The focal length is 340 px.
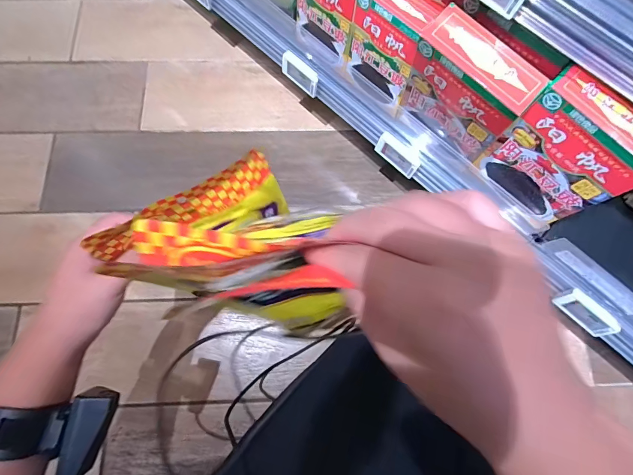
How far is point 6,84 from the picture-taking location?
2.128ft

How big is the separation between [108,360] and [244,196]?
375 millimetres

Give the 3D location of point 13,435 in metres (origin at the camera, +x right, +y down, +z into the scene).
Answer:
(-0.239, 0.156, 0.282)

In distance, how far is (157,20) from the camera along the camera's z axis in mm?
718

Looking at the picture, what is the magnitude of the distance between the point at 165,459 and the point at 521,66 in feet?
2.171

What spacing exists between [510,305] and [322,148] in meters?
0.507

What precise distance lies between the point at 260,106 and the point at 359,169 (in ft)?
0.724

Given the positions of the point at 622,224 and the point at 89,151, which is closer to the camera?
the point at 622,224

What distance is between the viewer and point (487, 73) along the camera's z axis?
297 millimetres

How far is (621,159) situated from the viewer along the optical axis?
0.952 ft

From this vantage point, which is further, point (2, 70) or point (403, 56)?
point (2, 70)

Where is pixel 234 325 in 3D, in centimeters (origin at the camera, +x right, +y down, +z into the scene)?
(-12.8, 13.8, 54.2)

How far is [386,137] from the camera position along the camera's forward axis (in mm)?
474

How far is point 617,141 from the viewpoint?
0.284m

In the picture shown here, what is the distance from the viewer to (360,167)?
1.990 feet

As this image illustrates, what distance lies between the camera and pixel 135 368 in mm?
531

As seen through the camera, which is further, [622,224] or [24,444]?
[622,224]

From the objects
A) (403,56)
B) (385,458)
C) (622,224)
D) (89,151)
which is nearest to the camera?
(385,458)

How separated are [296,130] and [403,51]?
0.282 meters

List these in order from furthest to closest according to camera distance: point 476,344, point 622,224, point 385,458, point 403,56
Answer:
point 622,224 > point 403,56 > point 385,458 > point 476,344

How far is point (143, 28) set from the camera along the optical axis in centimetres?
71.1

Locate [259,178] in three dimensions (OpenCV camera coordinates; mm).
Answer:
(-59, -62, 356)

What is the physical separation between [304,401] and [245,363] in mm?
231
